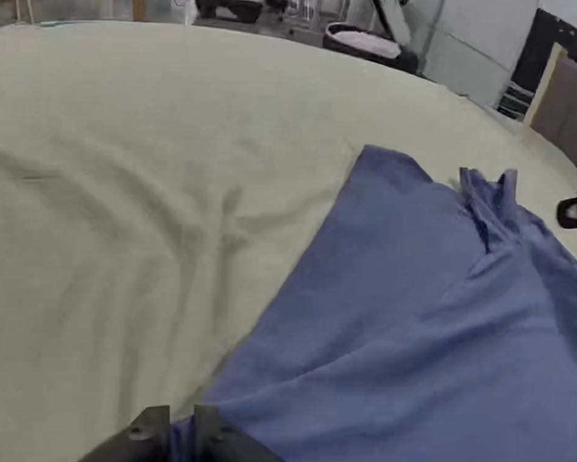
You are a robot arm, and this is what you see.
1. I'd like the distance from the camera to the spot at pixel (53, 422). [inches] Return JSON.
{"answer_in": 5.1}
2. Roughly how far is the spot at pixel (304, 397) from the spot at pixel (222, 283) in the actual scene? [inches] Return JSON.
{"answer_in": 3.8}
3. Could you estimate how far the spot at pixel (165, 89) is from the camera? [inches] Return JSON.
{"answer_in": 17.9}
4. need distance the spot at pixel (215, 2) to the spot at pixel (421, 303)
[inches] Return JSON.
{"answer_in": 143.6}
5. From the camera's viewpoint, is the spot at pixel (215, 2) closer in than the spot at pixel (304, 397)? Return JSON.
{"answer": false}
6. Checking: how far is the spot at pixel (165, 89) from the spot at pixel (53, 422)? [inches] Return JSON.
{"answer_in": 17.7}
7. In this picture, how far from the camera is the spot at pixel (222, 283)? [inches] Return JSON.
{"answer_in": 9.1}
